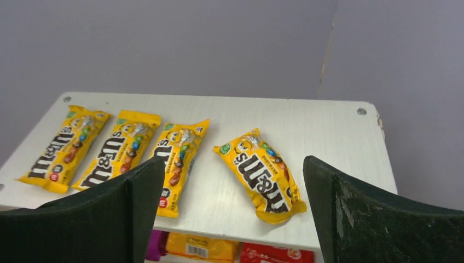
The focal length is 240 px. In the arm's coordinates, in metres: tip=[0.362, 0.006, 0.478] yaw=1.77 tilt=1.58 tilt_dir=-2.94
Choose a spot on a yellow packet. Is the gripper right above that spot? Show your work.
Yellow packet: at (253, 160)
Going straight down, the gripper lands at: (249, 225)
Offset right in the picture ≈ 0.009 m
Offset up in the picture ≈ 0.059 m
Picture right, in the arm's axes = (cos(yaw), sin(yaw)) = (cos(1.77), sin(1.77)) = (-0.198, 0.980)
Picture up, in the arm's axes = (-sin(yaw), cos(yaw)) = (-0.980, -0.198)
Move = offset right * picture right + offset up * picture up = 0.009 * (-0.198, 0.980) + 0.059 * (-0.980, -0.198) = (-0.060, -0.003) m
Goal = tip + move = (0.362, 0.006) + (-0.060, -0.003) = (0.302, 0.003) m
Length of the move = sqrt((-0.060)^2 + (-0.003)^2) = 0.060 m
Lined up (within 0.02 m)? 0.060 >= 0.02, so no
